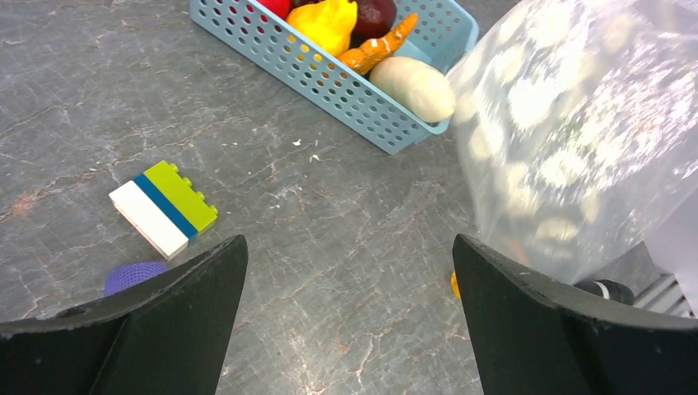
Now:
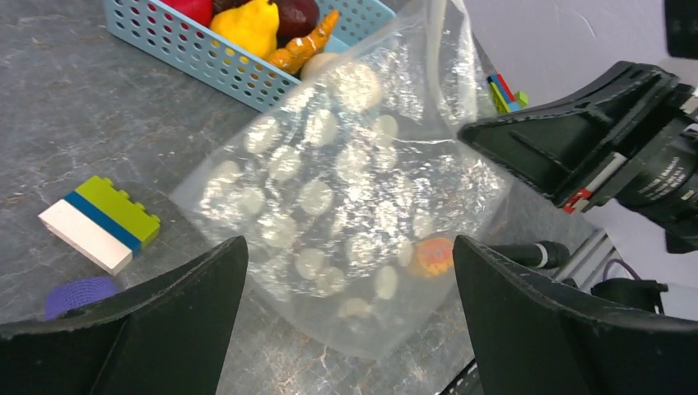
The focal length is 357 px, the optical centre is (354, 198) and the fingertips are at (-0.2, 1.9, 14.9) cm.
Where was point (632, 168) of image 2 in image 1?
out of view
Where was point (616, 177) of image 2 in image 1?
out of view
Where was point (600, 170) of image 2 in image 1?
out of view
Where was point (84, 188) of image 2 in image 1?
[151, 172]
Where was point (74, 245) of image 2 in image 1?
[136, 226]
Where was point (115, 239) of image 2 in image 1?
[174, 225]
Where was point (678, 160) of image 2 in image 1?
out of view
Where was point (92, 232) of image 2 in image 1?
[154, 215]
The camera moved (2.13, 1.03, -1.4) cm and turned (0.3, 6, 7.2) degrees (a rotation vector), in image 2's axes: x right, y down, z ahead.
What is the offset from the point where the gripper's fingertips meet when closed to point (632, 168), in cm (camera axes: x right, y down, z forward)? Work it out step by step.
Same point in image 1: out of view, so can't triangulate
Estimated depth ≈ 22.2 cm
Right of the camera ≈ 17.5 cm
Down from the camera ≈ -1.9 cm
From the fingertips = (right, down, depth) − fingertips = (17.5, -1.9, 22.2) − (-0.2, 1.9, 14.9) = (17.7, -3.8, 7.3) cm
Between the fingers? no
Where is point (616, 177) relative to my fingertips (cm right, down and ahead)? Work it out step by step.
Same point in image 1: out of view, so can't triangulate
Estimated depth ≈ 22.6 cm
Right of the camera ≈ 16.8 cm
Down from the camera ≈ -1.4 cm
From the fingertips = (right, down, depth) − fingertips = (16.8, -1.4, 22.6) − (-0.2, 1.9, 14.9) = (17.0, -3.3, 7.7) cm
Between the fingers? no
